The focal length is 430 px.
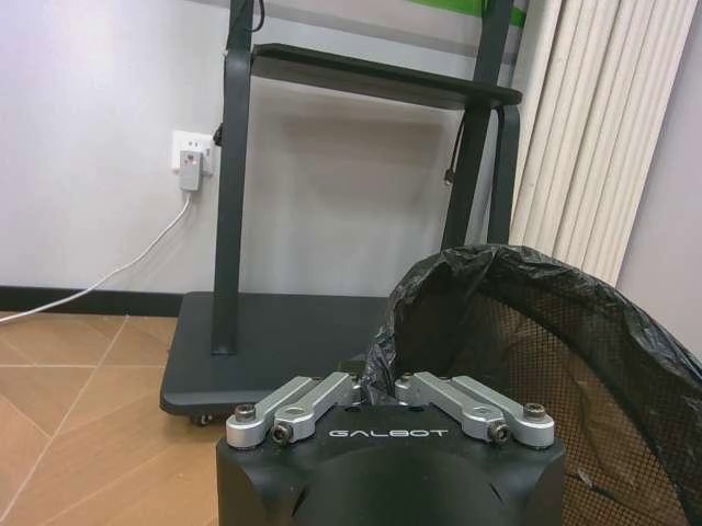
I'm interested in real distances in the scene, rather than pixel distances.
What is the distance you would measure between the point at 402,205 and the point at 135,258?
64.9 centimetres

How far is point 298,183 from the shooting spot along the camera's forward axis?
1.020 meters

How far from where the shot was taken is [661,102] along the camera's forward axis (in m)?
1.007

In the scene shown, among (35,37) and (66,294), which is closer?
(35,37)

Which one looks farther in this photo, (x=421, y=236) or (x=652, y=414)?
(x=421, y=236)

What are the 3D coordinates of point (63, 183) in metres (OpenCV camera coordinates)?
(-0.620, -0.183, 0.909)

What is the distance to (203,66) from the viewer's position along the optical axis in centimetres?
90.2

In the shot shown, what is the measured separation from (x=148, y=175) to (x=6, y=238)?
1.077 ft

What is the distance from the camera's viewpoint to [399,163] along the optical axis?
3.482 feet

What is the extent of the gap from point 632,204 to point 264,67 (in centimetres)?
92.7

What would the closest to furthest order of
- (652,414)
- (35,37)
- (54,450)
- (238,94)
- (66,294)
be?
1. (652,414)
2. (54,450)
3. (238,94)
4. (35,37)
5. (66,294)

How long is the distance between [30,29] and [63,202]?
1.086ft

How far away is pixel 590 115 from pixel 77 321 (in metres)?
1.252

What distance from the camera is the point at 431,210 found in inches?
44.06

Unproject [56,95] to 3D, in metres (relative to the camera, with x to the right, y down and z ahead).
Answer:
(-0.599, -0.350, 0.859)

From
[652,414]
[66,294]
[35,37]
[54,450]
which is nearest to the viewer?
[652,414]

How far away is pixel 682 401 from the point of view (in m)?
0.239

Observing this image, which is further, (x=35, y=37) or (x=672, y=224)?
(x=672, y=224)

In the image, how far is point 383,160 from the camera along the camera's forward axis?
1049 mm

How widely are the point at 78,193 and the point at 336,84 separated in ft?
1.963

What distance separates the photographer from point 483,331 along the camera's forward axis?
26.8 centimetres

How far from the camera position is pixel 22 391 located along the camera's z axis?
70.6 cm

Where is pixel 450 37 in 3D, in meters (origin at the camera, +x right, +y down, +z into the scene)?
(0.223, -0.540, 0.998)
